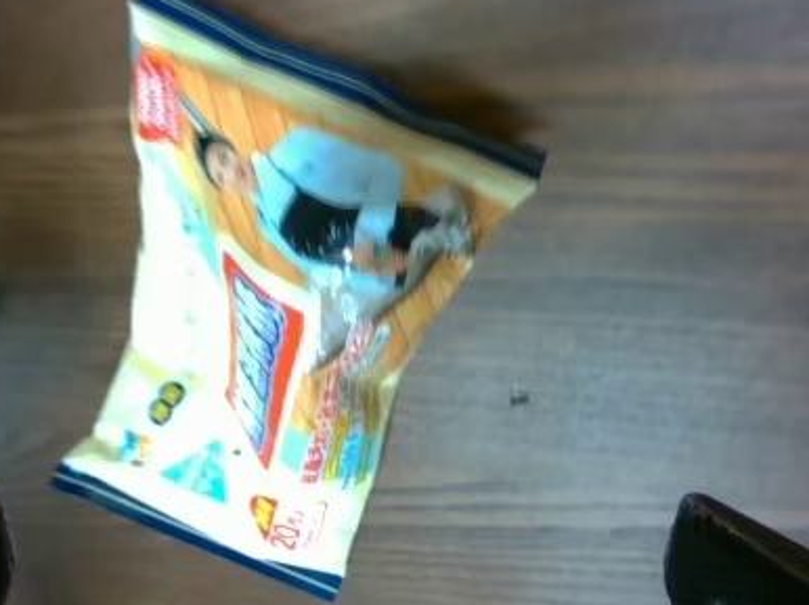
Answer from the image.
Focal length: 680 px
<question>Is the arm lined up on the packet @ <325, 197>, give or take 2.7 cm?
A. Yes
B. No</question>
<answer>A</answer>
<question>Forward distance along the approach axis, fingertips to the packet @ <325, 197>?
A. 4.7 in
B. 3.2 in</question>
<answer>A</answer>
